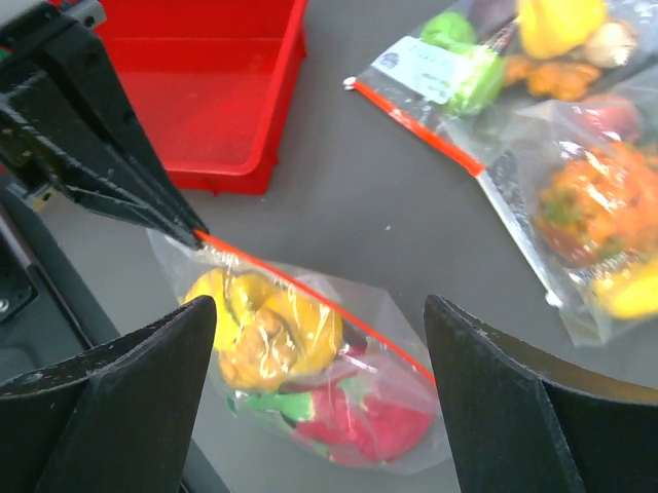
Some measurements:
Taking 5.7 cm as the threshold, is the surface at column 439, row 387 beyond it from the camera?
Yes

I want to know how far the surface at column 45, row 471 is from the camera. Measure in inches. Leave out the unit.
2.5

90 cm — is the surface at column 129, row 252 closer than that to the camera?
Yes

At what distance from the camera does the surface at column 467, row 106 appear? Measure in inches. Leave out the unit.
16.9

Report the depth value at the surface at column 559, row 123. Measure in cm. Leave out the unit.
32.4

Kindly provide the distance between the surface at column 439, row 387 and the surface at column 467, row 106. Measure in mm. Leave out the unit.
375

